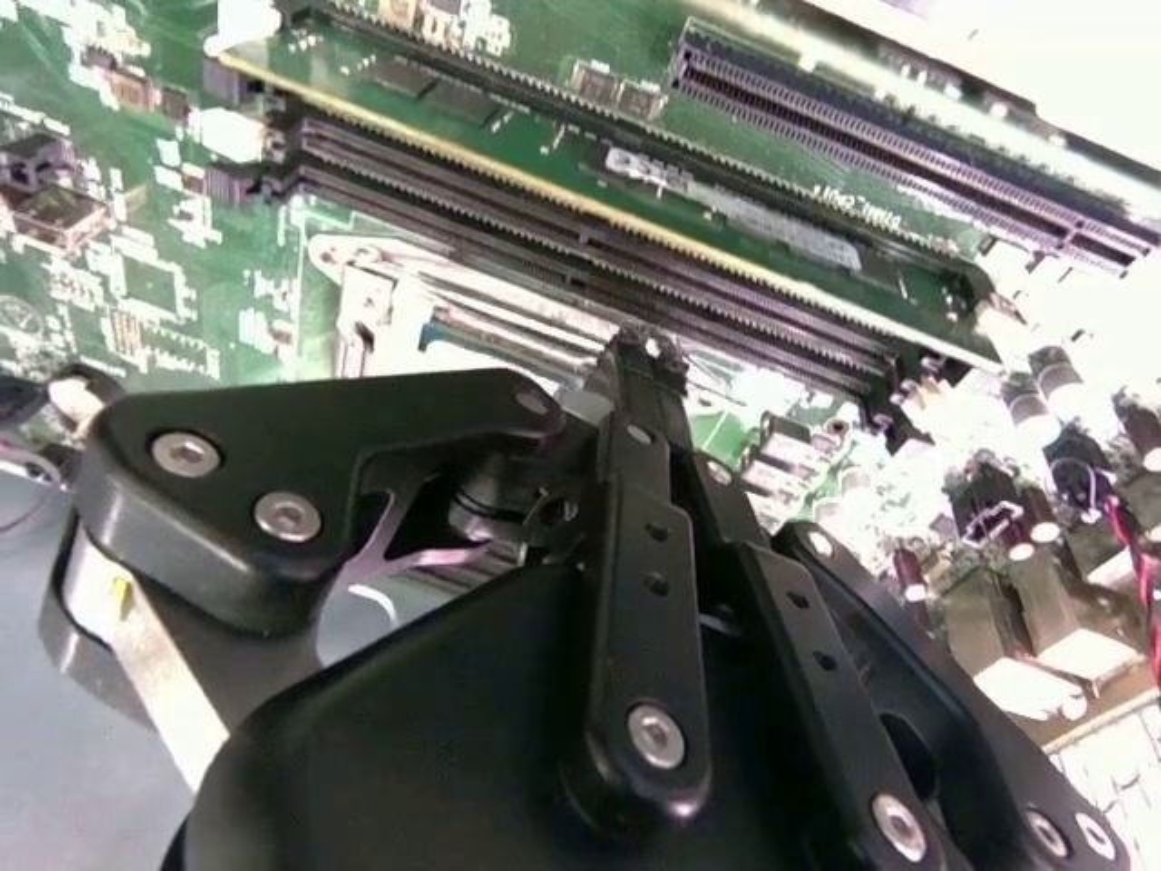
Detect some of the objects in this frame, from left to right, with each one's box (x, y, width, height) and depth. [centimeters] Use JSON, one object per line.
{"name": "green computer motherboard", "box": [0, 0, 1099, 465], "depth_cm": 13.7}
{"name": "green RAM module", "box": [218, 20, 778, 348], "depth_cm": 12.2}

